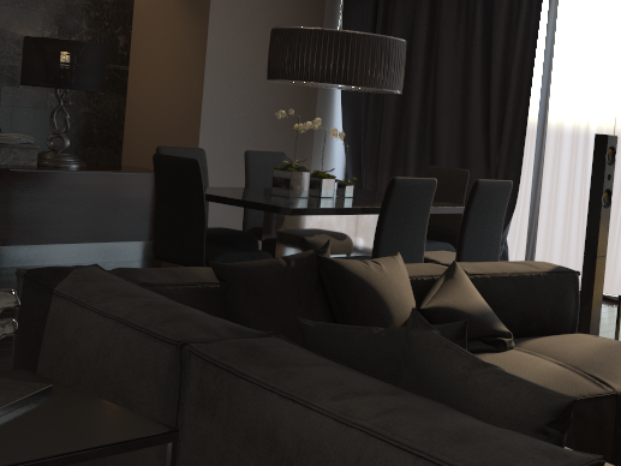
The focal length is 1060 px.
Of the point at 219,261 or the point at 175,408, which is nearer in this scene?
the point at 175,408

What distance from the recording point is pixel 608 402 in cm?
352

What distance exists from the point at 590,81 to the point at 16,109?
4.40 metres

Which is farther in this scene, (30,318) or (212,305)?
(212,305)

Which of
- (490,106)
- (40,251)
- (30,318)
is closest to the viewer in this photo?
(30,318)

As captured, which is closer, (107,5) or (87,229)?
(87,229)

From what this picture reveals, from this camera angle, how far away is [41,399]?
8.00 ft

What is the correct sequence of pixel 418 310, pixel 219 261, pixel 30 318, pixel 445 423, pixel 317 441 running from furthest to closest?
pixel 219 261 → pixel 418 310 → pixel 30 318 → pixel 317 441 → pixel 445 423

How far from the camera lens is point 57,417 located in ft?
7.58

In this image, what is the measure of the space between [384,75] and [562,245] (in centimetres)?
300

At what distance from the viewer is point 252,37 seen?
28.1ft

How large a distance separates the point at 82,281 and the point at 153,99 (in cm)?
563

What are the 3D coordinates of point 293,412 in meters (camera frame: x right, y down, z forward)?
(-0.03, 0.36, 2.18)

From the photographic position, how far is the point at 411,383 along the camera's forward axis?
2327 mm

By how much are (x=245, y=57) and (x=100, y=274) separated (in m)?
5.45

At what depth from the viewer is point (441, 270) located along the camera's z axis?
13.7 feet

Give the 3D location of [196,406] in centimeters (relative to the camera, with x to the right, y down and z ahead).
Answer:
(-25, 39, 246)

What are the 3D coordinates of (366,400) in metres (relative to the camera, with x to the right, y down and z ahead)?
(0.11, 0.33, 2.11)

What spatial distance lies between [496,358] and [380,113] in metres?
5.67

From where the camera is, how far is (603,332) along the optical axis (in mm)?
6743

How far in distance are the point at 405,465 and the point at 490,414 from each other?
0.33 metres

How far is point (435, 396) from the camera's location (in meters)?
2.26

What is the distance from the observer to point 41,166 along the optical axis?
8.00 m
